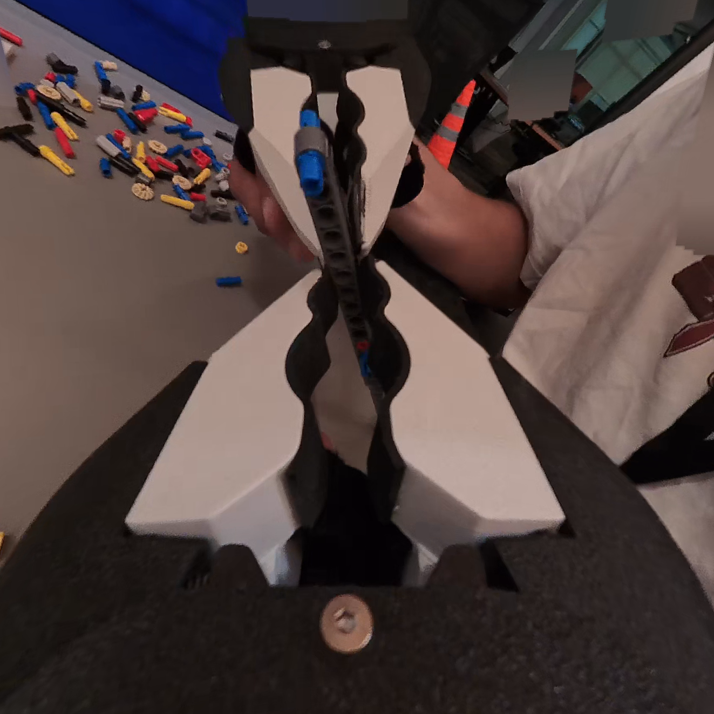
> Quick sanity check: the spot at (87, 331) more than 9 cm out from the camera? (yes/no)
Yes
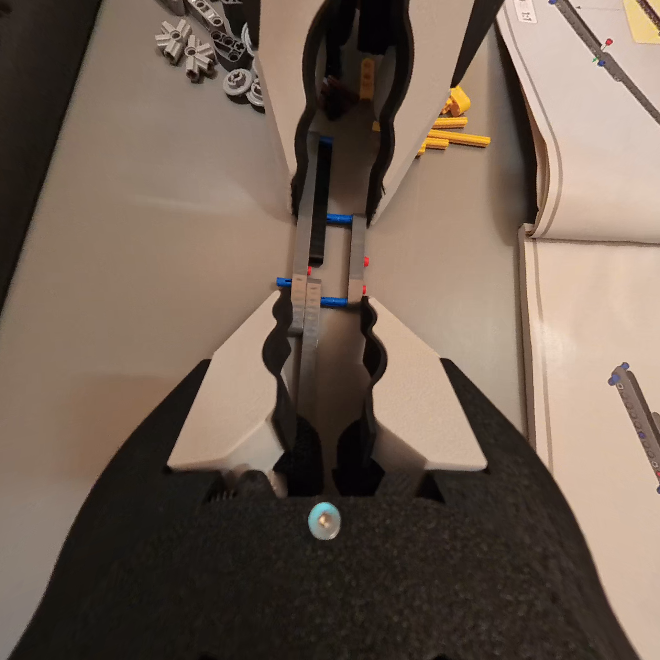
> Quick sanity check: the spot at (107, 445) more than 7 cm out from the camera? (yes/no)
Yes
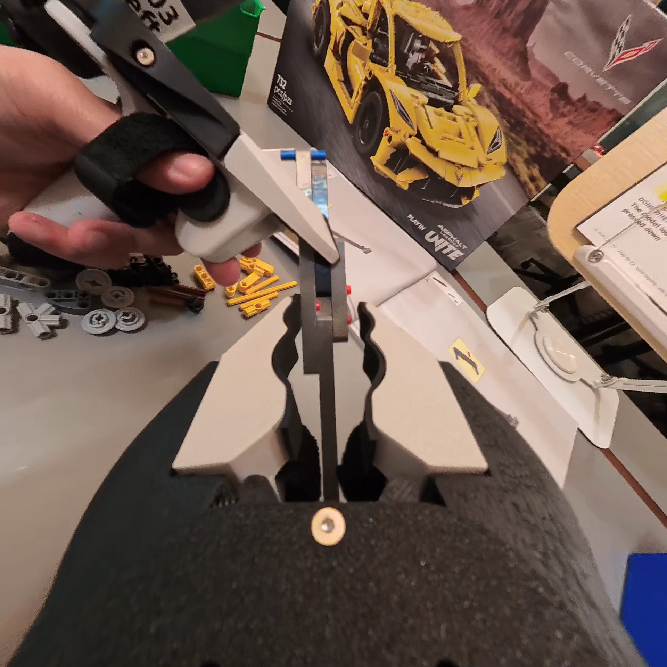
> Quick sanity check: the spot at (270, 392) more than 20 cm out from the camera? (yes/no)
No
